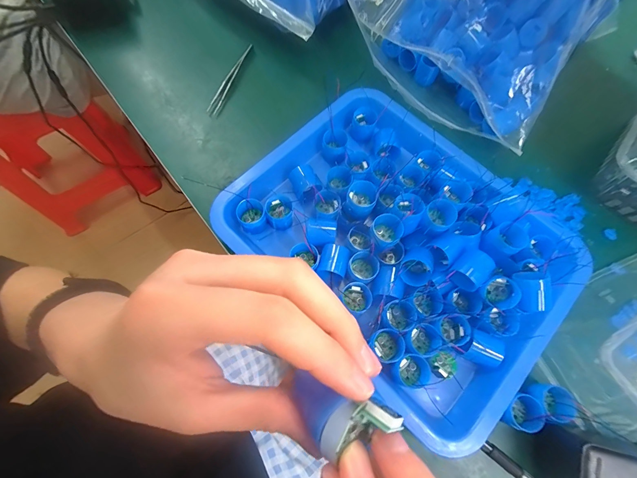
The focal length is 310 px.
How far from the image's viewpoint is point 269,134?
420mm

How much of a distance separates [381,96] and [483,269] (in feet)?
0.782

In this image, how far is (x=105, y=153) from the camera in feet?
3.341

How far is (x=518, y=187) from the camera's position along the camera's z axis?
37.0cm

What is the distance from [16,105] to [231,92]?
60.6 centimetres

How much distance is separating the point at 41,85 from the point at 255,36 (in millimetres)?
493

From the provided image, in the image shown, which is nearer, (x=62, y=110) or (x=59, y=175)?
(x=62, y=110)

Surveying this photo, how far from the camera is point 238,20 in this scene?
0.440 m

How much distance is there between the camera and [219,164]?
1.222 ft

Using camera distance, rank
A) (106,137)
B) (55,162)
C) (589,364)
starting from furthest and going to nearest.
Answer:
(55,162), (106,137), (589,364)

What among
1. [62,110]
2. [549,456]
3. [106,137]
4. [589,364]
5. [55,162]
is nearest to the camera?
[549,456]

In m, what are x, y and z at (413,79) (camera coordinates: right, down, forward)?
(0.135, -0.225, 0.432)

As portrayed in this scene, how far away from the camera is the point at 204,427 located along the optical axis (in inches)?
4.69

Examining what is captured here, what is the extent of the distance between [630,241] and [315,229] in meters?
0.366

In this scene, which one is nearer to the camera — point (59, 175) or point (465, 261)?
point (465, 261)

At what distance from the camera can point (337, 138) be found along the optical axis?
36.9 centimetres

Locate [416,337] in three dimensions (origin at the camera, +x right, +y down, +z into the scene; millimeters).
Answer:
(96, 97, 300)

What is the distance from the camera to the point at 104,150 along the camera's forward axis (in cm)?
100.4

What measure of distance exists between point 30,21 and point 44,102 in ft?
0.917

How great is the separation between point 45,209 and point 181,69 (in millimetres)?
885

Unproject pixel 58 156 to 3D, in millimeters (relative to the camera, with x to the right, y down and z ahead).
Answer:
(-965, -305, 1136)

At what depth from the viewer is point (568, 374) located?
0.970 ft

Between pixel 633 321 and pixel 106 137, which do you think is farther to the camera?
pixel 106 137
